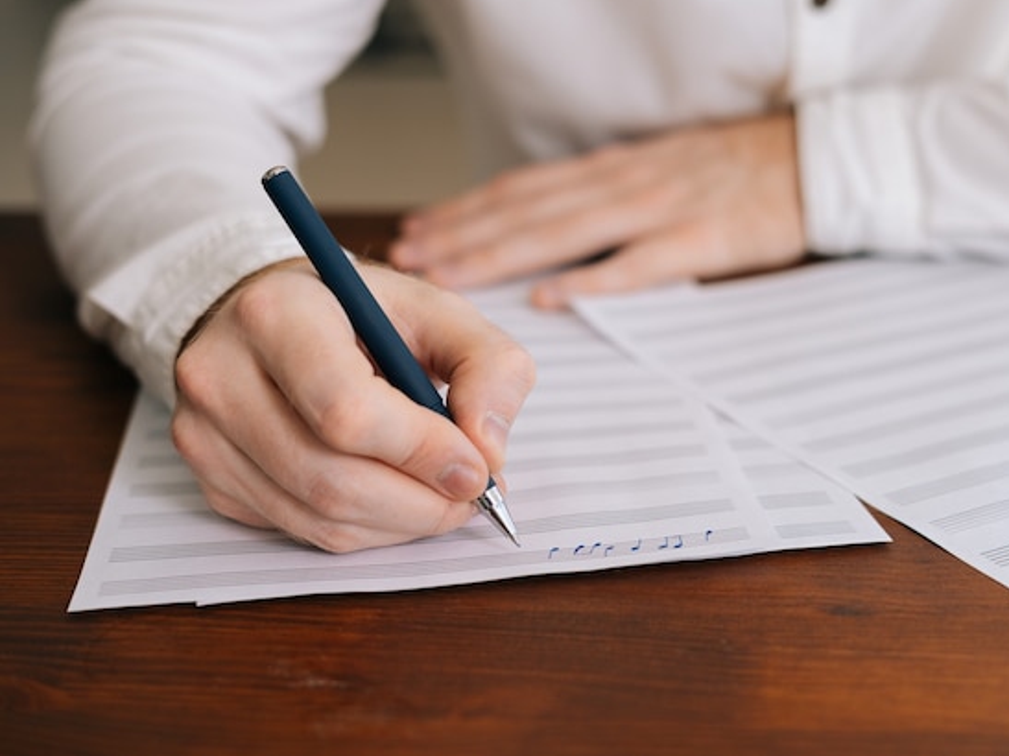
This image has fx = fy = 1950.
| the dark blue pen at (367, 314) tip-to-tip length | 12.8 centimetres |
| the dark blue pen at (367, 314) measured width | 0.9 centimetres |
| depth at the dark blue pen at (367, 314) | 55.5 centimetres |
